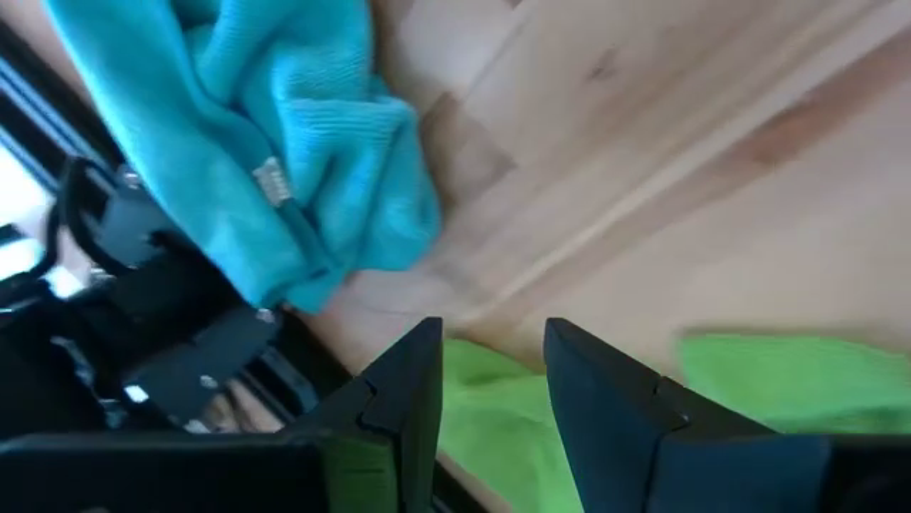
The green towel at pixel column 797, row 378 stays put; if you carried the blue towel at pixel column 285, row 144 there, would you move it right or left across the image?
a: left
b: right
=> b: right
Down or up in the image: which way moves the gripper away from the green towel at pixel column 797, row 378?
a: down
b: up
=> b: up
